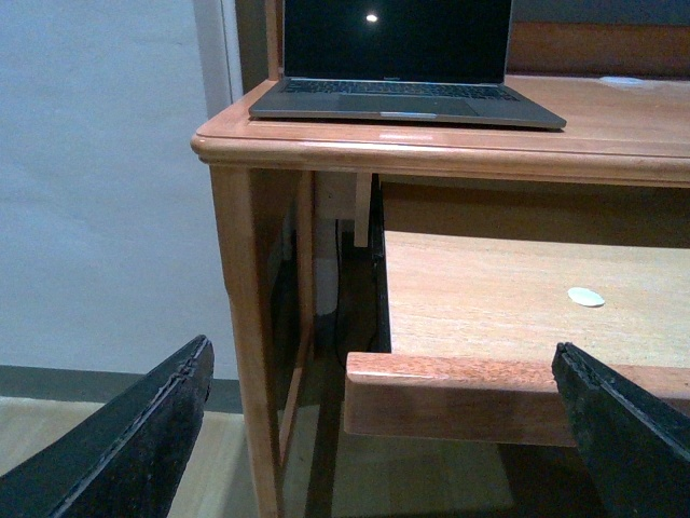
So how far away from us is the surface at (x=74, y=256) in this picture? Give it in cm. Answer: ~74.6cm
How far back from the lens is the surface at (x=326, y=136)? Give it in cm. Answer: ~35.9cm
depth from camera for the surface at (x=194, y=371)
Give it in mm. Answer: ~88mm
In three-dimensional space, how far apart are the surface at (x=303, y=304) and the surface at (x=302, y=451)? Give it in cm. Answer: ~31.5cm
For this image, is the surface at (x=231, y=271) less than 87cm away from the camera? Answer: yes
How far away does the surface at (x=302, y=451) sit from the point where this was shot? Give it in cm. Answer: ~90.9cm
